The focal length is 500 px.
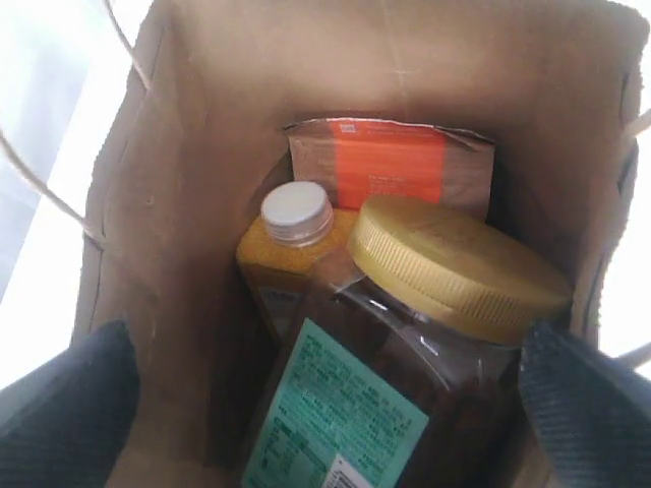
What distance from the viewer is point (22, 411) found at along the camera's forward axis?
0.258ft

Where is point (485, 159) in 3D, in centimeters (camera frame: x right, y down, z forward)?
(9.2, -3.6, 28.6)

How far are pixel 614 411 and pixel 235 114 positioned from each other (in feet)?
0.822

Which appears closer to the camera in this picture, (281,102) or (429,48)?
(429,48)

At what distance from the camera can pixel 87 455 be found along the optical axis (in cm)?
9.7

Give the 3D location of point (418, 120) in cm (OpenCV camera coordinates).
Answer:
(5.4, -5.8, 28.8)

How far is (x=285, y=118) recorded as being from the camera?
0.308m

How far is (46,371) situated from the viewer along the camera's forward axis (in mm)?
91

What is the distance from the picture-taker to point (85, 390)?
0.313ft

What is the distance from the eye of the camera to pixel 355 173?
0.323 meters

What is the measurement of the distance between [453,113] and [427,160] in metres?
0.035

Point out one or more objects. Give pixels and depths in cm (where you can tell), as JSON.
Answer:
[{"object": "flat brown orange-labelled pouch", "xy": [392, 168], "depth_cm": 31.2}, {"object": "tan-lidded clear jar", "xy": [407, 356]}, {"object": "white-capped yellow bottle", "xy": [296, 218], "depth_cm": 29.9}]

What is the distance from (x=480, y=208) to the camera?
0.310 meters

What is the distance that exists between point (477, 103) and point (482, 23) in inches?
1.94

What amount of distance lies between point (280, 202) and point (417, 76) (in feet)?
0.368

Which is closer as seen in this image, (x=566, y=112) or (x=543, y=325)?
(x=543, y=325)

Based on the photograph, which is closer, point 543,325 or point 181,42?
point 543,325

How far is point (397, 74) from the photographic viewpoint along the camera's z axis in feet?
0.851
